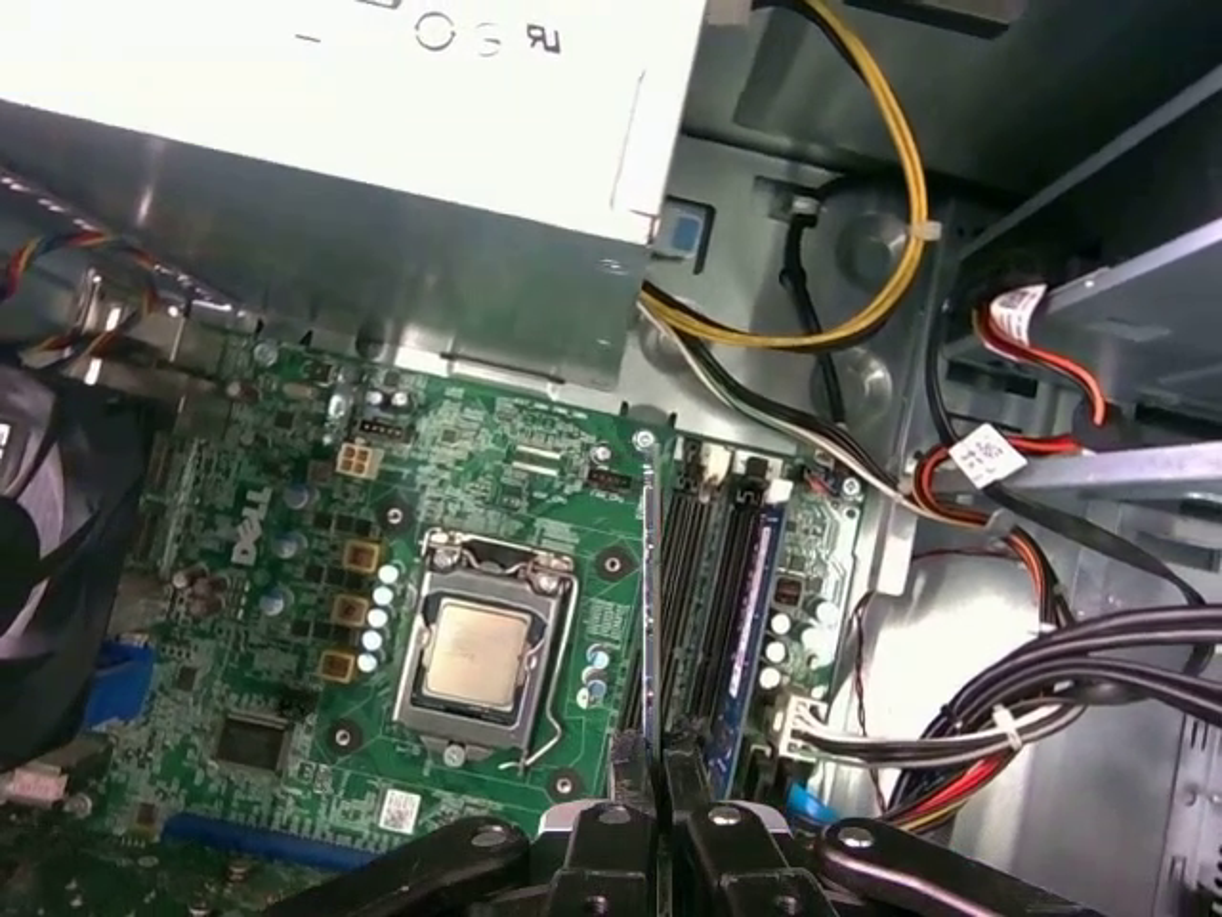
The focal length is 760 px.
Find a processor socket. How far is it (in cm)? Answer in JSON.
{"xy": [493, 610], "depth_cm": 25.0}
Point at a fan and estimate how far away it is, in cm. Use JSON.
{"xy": [73, 440], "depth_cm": 18.4}
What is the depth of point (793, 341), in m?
0.225
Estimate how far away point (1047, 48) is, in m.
0.188
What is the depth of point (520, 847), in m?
0.095
